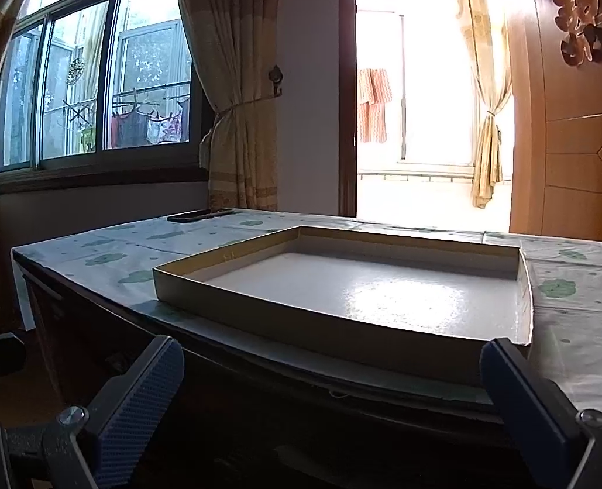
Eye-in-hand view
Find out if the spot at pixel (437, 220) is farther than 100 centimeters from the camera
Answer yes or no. Yes
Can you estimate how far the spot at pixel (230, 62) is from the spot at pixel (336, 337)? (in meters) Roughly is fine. Around 1.27 meters.
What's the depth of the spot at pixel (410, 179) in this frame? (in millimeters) 2678 millimeters, roughly.
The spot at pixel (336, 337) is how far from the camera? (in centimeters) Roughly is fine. Maybe 20 centimeters.
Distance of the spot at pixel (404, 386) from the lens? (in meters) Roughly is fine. Roughly 0.17 meters.
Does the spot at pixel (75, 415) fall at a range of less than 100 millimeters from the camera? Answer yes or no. Yes
